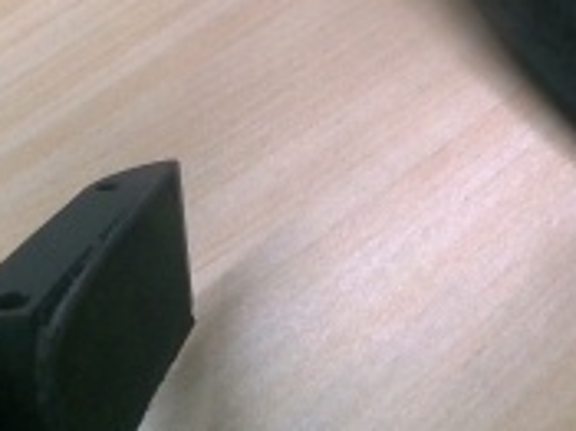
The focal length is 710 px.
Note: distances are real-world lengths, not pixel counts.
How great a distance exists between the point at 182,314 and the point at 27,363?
0.044 m

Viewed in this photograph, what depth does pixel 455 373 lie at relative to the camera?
10.5cm

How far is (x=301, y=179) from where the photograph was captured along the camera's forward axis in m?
0.123

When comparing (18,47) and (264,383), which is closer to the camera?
(264,383)

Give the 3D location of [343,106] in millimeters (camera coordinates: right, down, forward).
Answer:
(10, -20, 129)

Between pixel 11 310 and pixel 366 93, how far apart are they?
0.264 ft

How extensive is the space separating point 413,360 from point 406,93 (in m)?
0.049

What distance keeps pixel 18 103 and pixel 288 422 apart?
76mm

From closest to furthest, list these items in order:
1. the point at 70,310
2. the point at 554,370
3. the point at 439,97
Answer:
the point at 70,310 → the point at 554,370 → the point at 439,97

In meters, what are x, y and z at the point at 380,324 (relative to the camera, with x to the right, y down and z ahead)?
(0.014, 0.017, 0.110)

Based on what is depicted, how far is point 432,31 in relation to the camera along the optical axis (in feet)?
0.443

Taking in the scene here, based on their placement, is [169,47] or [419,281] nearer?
[419,281]

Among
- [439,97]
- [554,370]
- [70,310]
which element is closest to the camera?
[70,310]

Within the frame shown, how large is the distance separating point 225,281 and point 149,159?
27 millimetres

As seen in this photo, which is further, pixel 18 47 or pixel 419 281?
pixel 18 47

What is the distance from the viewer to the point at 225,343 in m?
0.111

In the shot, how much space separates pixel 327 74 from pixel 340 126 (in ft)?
0.040

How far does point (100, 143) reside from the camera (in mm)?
130

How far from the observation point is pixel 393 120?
127 millimetres

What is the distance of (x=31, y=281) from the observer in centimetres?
7.0

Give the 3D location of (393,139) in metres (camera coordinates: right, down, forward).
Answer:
(0.019, -0.014, 0.125)

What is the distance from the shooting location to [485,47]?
0.132m

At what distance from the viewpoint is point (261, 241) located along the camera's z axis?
4.65 inches
